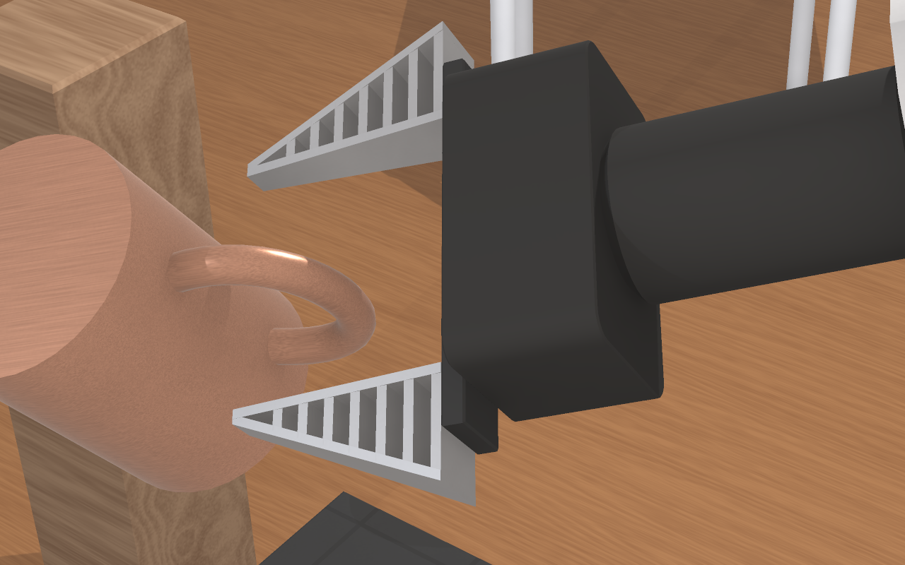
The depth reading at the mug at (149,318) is 0.43 m.
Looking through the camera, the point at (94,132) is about 1.30 m away.
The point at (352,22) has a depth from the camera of 2.68 m.
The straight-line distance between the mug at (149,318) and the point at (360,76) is 2.14 m.
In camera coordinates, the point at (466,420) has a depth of 0.40 m.
